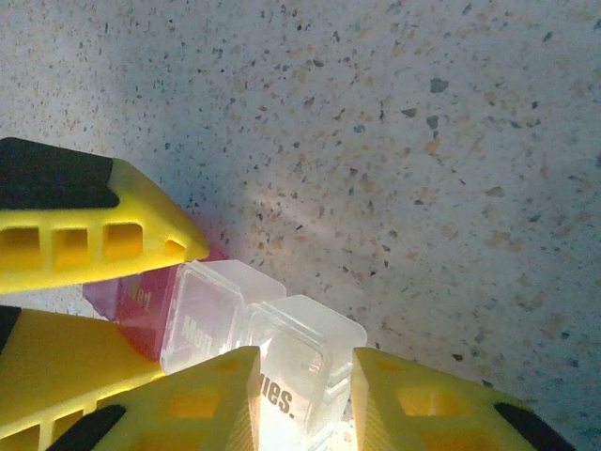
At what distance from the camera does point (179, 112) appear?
around 14.8 cm
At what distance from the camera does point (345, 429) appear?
around 10.7 cm
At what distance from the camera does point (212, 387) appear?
around 7.1 cm
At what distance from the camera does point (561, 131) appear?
around 7.6 cm
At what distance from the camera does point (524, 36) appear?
around 7.9 cm
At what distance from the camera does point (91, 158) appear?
around 10.6 cm
